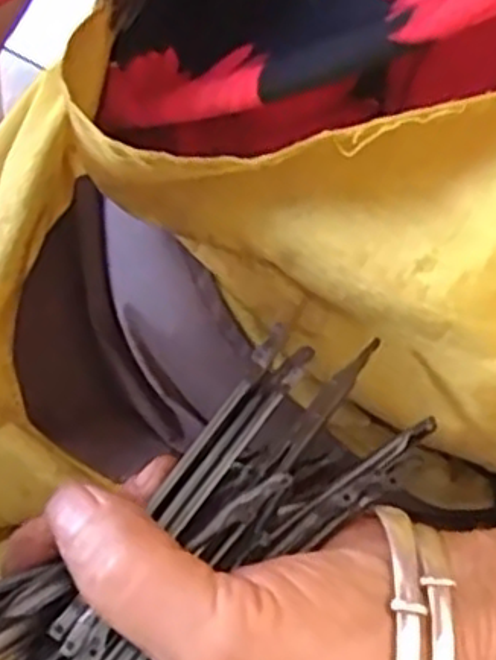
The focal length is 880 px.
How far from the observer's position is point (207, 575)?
0.193m

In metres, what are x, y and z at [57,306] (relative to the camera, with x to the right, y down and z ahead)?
(-0.087, -0.011, 0.396)

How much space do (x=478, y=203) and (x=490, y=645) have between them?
0.358 ft

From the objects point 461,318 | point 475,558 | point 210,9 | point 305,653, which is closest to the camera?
point 305,653

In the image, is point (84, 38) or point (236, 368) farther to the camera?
point (236, 368)

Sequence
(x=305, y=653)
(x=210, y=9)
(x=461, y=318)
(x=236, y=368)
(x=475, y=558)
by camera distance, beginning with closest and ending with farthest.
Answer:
(x=305, y=653)
(x=475, y=558)
(x=461, y=318)
(x=210, y=9)
(x=236, y=368)

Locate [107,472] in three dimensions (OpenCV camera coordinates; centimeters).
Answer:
(-5.8, 5.8, 35.7)

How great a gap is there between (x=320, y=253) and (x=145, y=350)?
0.414 ft

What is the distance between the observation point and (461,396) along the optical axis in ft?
0.887

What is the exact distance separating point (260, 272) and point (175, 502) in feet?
0.413

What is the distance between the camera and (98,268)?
15.64 inches

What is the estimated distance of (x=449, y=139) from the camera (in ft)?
0.750

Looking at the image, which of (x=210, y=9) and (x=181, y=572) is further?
(x=210, y=9)

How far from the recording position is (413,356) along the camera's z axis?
28.3cm

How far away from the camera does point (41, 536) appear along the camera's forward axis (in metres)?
0.219

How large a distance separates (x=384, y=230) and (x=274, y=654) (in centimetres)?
12.2

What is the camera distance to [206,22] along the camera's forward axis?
0.277 metres

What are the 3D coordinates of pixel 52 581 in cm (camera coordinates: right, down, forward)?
(-4.7, 6.0, 20.7)

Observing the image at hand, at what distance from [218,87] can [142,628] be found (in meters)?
0.153

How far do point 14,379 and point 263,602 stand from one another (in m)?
0.212

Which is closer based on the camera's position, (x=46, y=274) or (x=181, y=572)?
(x=181, y=572)

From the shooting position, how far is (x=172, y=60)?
28.5cm

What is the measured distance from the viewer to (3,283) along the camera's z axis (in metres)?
0.377
